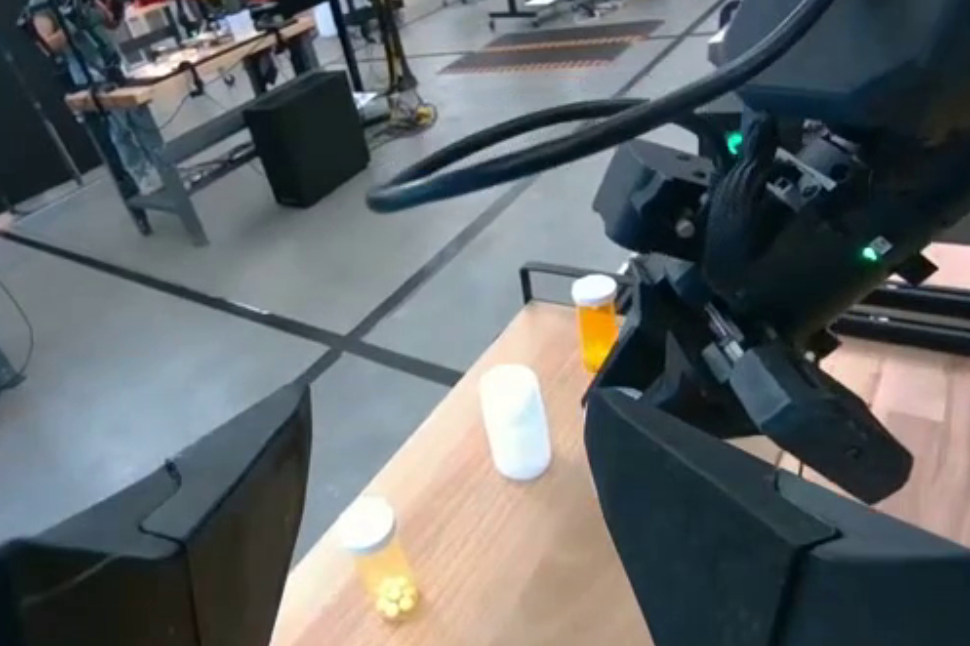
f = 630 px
How far laterally do the gripper fingers have to travel to be aligned with the yellow medicine bottle near (367, 524)? Roughly is fine. Tell me briefly.
27 millimeters left or so.
Please estimate how far the white bottle near (514, 418) lies ahead of the gripper tips along its pointing axis. Roughly is fine. Tell me briefly.
About 203 millimeters.
If you want to line up with the white bottle near (514, 418), is it a left or a right move? Answer in a sentence.
For the white bottle near (514, 418), it's right.
If the hand keeps moving straight where it points, how far until the fingertips are level with the yellow medicine bottle near (367, 524)? Roughly is fine. Tell me briefly.
Approximately 136 millimeters.
